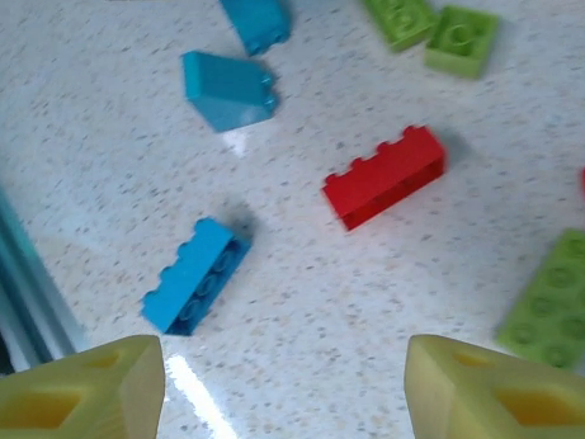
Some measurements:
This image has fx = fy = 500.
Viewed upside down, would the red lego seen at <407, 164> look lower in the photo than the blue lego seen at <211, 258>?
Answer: Yes.
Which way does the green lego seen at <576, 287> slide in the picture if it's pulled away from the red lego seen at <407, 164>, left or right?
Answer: Right.
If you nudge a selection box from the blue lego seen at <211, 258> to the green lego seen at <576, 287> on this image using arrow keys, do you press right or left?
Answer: Right.
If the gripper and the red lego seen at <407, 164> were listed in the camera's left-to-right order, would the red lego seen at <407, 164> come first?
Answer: No.
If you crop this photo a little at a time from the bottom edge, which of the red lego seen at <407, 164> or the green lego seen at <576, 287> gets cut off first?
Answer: The green lego.
